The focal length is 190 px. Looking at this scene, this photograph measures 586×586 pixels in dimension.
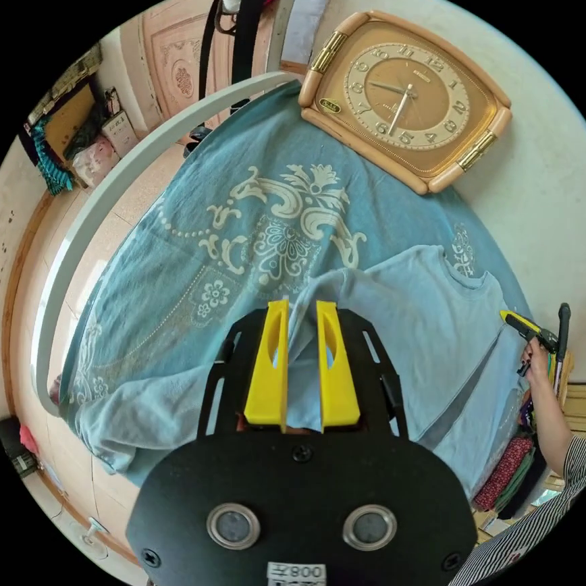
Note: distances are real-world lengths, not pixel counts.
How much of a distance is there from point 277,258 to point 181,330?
20.0cm

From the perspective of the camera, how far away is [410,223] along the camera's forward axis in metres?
0.395

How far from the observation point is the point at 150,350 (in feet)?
0.861

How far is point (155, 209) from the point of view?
30.5 centimetres

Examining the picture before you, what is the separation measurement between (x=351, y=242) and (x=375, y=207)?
0.394 ft

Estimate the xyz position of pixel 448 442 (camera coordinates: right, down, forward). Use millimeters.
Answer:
(453, 425, 316)

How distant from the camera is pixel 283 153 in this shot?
36.5cm

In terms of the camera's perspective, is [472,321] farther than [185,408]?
Yes

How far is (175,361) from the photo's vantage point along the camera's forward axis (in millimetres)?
269

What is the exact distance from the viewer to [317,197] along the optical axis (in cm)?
36.4

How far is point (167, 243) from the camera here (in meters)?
0.297

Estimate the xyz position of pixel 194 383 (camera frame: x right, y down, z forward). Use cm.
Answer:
(-14.4, 12.7, 23.4)

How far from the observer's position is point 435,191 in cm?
37.8

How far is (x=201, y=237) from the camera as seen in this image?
0.310 meters

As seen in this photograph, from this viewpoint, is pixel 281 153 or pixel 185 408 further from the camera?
pixel 281 153

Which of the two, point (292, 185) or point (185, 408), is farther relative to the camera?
point (292, 185)

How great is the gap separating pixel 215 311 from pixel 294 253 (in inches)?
6.57

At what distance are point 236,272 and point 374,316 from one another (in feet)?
0.849

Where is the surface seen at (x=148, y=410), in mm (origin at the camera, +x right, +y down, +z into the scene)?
(-229, 174, 206)

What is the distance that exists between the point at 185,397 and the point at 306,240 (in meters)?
0.329

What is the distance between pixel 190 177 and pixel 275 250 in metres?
0.247
